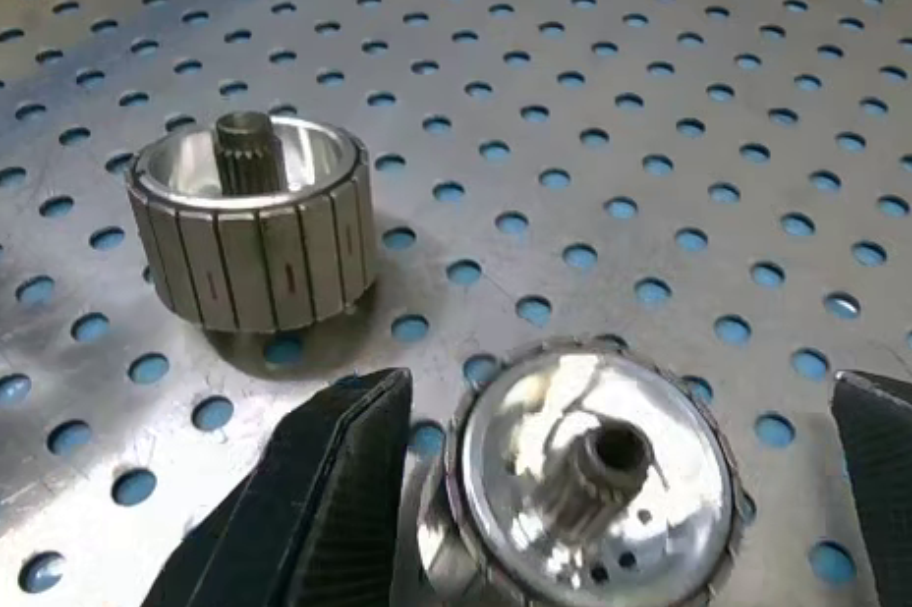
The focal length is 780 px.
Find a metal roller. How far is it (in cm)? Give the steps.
Pixel: (252, 209)
Edges: (140, 232), (371, 211)
Span in pixels = sqrt((371 - 140)^2 + (232 - 211)^2) = 232 px
Real span ≈ 3.3 cm
Depth = focal length * real span / span in pixels = 780 * 3.3 / 232 = 11.1 cm
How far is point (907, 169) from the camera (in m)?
0.159
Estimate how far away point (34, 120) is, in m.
0.164
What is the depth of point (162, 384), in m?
0.123
